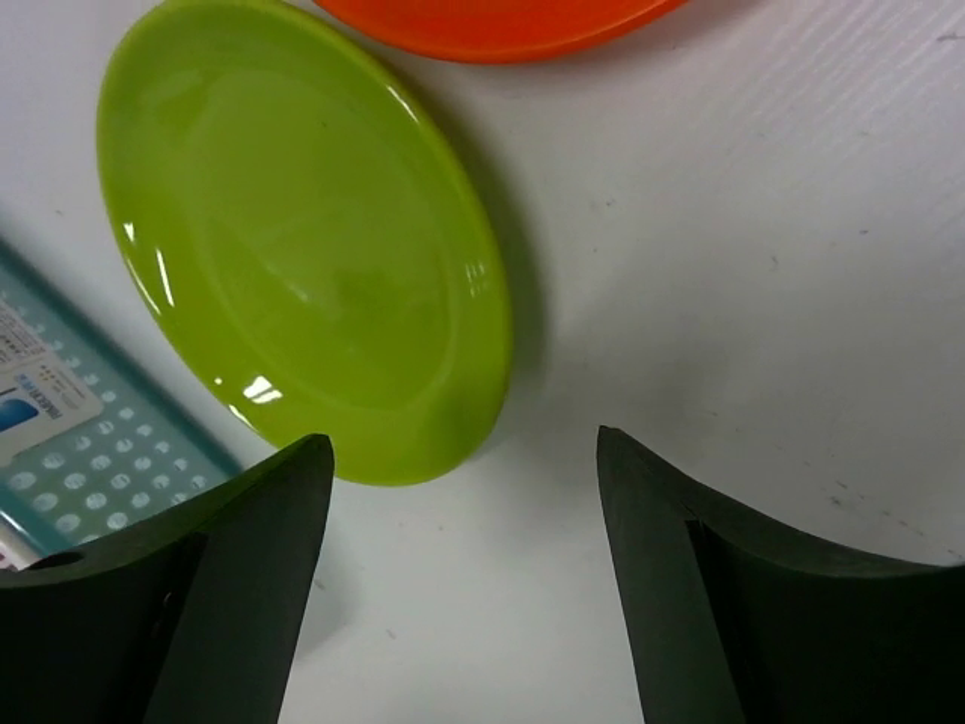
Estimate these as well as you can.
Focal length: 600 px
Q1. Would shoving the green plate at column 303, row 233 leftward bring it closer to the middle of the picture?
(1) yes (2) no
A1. 2

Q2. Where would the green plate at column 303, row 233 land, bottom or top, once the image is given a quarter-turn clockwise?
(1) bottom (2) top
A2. 2

